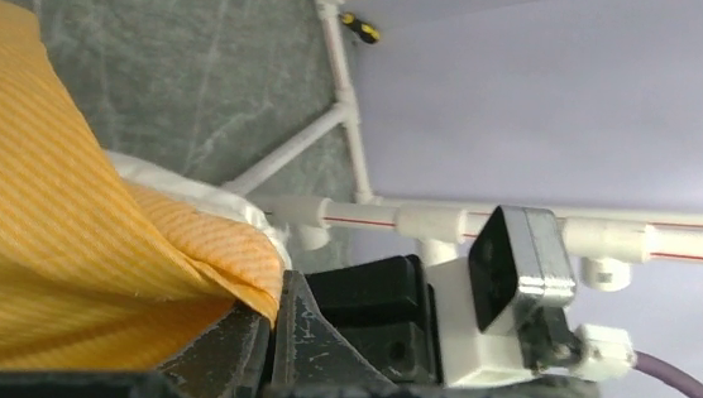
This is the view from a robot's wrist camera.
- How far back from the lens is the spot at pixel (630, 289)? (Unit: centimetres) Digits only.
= 83.5
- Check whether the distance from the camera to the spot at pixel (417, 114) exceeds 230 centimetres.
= Nope
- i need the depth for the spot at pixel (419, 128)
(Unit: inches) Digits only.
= 39.8
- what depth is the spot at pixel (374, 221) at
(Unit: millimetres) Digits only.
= 578
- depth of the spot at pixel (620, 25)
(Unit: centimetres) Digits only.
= 86.4
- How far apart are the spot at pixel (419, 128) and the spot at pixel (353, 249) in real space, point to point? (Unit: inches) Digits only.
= 9.9
